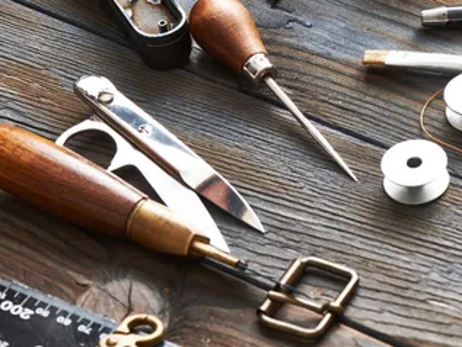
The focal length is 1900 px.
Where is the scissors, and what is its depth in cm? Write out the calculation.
Position in the image: (153, 180)
Endpoints: (77, 123), (228, 247)
Apparent span = sqrt((228 - 77)^2 + (247 - 123)^2) = 195 px
Real span: about 6.5 cm
Depth = focal length * real span / apparent span = 1900 * 6.5 / 195 = 63.3 cm
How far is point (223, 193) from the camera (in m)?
0.629
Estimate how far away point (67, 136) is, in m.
0.651
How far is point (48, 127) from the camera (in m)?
0.661
